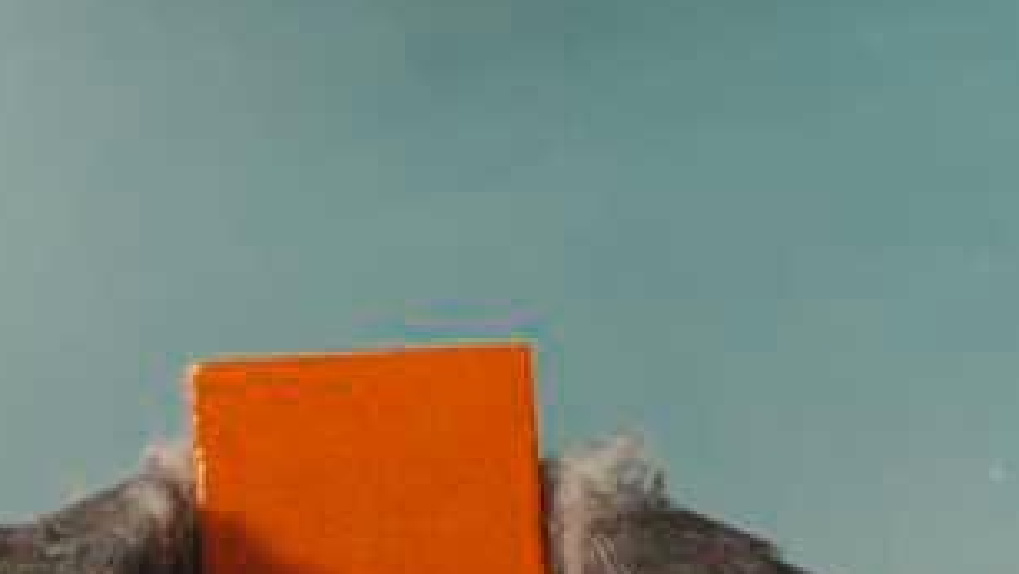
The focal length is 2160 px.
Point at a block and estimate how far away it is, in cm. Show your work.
Position in the image: (373, 529)
Edge pixels: (201, 530), (539, 511)
Span in the image = √((539 - 201)² + (530 - 511)²) = 339 px
Real span ≈ 2.5 cm
Depth = focal length × real span / span in the image = 2160 × 2.5 / 339 = 15.9 cm
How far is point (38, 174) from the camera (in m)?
0.36
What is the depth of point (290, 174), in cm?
35.8
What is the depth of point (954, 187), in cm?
35.0
